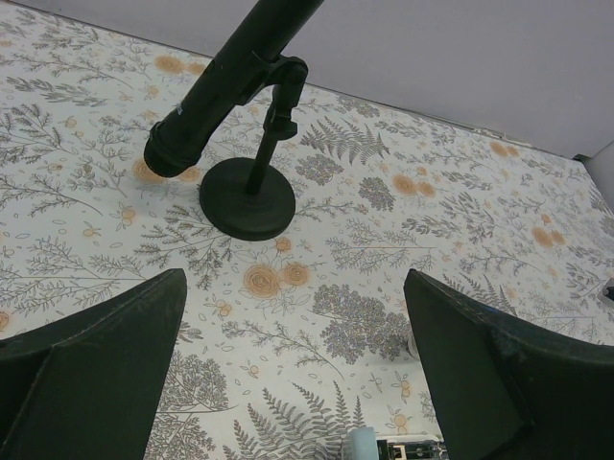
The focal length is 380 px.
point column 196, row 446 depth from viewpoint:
12.0 in
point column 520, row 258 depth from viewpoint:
22.5 in
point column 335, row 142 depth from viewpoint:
22.4 in
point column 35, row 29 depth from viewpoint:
19.2 in
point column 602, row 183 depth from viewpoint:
32.4 in
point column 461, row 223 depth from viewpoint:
22.3 in
